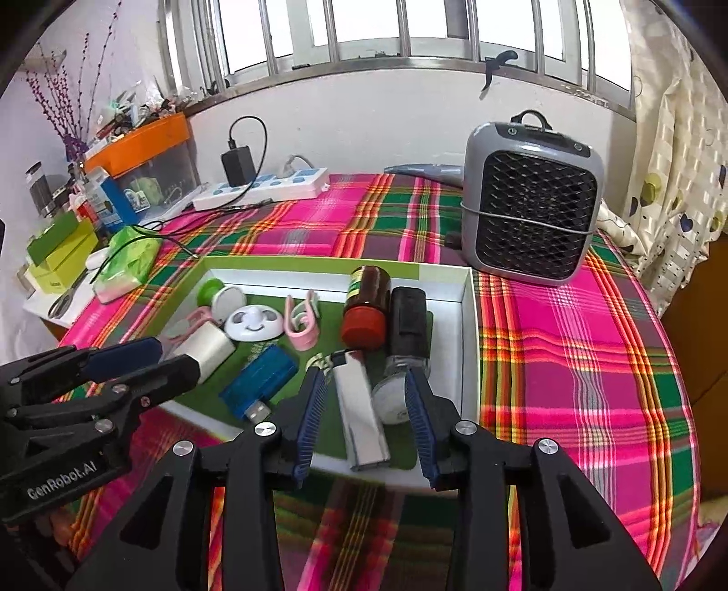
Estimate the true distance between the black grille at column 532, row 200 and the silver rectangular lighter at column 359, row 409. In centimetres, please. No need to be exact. Approx. 18 cm
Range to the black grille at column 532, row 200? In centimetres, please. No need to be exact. Approx. 17 cm
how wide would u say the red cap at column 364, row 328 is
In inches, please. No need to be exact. Approx. 1 in
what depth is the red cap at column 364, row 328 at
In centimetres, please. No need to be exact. Approx. 17 cm
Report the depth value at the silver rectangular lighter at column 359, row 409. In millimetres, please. Approx. 150 mm
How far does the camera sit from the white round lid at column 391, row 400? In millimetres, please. Approx. 140 mm
